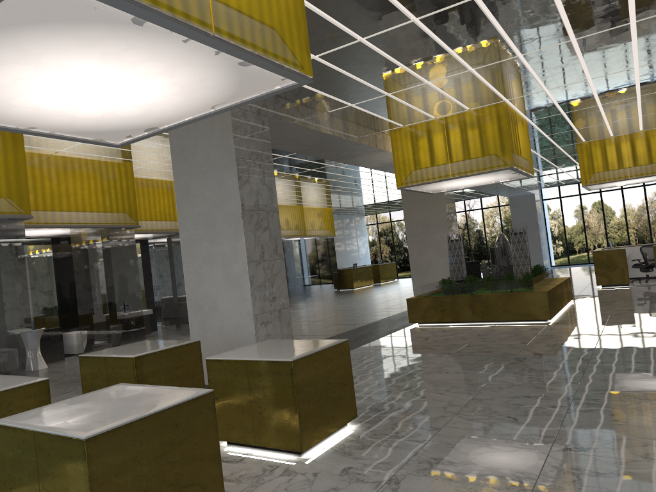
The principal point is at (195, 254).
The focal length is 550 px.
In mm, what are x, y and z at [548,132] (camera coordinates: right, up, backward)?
(12473, 4285, -19299)

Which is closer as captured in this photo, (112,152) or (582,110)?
(112,152)

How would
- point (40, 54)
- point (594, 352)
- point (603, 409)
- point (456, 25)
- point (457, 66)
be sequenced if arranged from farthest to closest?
point (457, 66) → point (594, 352) → point (456, 25) → point (603, 409) → point (40, 54)

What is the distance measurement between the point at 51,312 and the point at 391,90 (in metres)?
11.4

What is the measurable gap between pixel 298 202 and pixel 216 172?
22954mm

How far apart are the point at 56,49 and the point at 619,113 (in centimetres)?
1974

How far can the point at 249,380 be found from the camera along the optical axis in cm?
664

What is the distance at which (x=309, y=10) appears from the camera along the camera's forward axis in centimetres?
799

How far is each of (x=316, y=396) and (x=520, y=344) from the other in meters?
7.58

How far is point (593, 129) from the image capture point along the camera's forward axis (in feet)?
64.3

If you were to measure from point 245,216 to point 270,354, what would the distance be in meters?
4.12

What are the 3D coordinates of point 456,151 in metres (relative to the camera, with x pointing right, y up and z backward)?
(7.26, 2.85, -15.17)

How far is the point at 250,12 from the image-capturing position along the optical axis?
4926 mm

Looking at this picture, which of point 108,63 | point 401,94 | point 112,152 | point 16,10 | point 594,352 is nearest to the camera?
point 16,10

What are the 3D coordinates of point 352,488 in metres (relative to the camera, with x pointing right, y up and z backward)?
(1.53, -2.29, -5.35)

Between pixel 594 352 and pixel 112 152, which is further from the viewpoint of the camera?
pixel 112 152

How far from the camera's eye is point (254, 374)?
21.6 feet

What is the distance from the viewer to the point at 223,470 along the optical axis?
619 cm

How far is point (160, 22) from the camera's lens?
4.06m

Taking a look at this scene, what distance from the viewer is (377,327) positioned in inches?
676

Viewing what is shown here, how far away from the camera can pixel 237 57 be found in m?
4.89

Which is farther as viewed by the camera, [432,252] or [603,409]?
[432,252]

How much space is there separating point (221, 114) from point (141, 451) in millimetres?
7571
